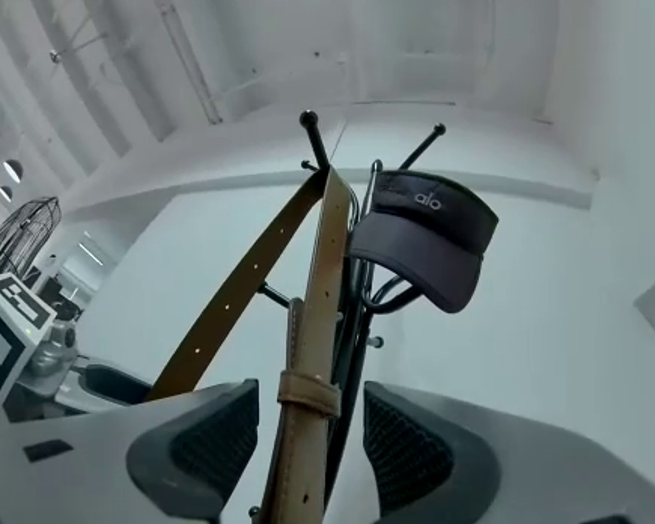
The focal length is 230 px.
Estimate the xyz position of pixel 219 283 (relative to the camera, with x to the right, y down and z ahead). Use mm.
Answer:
(-382, 76, 743)

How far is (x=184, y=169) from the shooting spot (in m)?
1.445

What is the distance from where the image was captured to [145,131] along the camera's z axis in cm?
225.2

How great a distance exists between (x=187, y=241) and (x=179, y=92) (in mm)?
2283

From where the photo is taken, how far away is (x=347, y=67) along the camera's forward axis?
1.413 meters

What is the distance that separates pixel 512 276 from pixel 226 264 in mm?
961

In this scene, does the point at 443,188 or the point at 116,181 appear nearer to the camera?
the point at 443,188

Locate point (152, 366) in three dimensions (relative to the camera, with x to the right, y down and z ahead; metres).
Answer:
(-0.554, 0.337, 0.562)

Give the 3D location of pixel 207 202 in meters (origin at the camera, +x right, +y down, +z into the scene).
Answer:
(-0.663, -0.338, 1.137)

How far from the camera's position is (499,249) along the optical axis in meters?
0.663

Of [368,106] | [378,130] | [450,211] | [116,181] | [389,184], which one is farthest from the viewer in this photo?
[116,181]

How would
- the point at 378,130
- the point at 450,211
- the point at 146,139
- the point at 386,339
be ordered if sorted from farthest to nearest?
the point at 146,139
the point at 378,130
the point at 386,339
the point at 450,211

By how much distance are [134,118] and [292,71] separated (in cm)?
227.7

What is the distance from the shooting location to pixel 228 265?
0.795 meters

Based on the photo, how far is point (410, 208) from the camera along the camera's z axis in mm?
217

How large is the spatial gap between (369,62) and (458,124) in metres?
0.883

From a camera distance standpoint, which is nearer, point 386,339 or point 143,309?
point 386,339

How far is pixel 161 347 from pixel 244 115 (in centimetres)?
228.9

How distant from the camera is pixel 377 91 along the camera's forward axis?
63.04 inches

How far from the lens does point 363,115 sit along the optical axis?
4.709 ft

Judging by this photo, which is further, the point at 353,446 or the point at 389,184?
the point at 353,446

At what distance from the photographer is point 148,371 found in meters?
0.553

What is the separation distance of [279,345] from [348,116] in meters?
1.553
